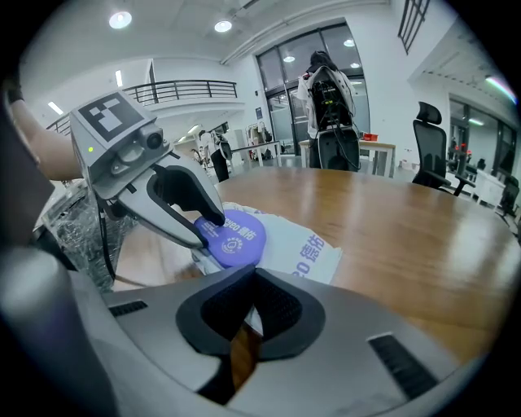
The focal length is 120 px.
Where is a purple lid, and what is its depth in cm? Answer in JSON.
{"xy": [235, 235], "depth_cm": 12.9}
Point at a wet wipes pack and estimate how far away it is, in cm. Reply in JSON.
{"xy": [305, 248], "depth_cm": 10.4}
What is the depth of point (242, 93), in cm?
362.6
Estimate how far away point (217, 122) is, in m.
4.148
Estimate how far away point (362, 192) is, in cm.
20.6
